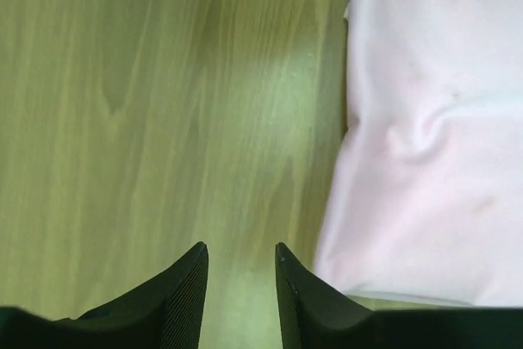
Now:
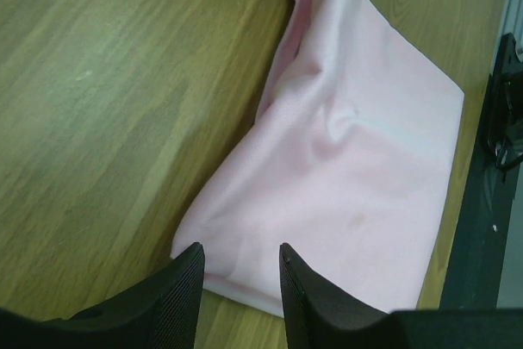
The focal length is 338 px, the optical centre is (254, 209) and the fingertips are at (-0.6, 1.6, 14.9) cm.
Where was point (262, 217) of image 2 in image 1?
[378, 236]
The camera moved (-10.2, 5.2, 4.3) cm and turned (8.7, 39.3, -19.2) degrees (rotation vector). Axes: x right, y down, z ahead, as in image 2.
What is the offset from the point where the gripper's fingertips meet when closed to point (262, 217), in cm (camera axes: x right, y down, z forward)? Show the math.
Match in image 1: (378, 236)
Lens distortion: small
Without the rotation = (378, 236) rotated by (-8.7, -39.3, 19.2) degrees = (114, 290)
Shift in x = 114 - 262 = -148 px
Pixels from centre = 114 - 254 = -140 px
Depth = (focal length * move right - pixels from centre * move ahead) / shift = (338 * (-10.2) - (-140) * 4.3) / (-148) = (-3447.6 - (-602)) / (-148) = -2845.6 / (-148) = 19.2 cm
Right of the camera = (x - centre x) * depth / focal length = (262 - 254) * 19.2 / 338 = 0.5 cm
Down from the camera = (y - centre y) * depth / focal length = (217 - 209) * 19.2 / 338 = 0.5 cm
From the fingertips = (right, down, depth) - fingertips = (0.5, 0.5, 19.2) - (-0.6, 1.6, 14.9) = (1.1, -1.1, 4.3) cm
Is that point where the fingertips would close? no
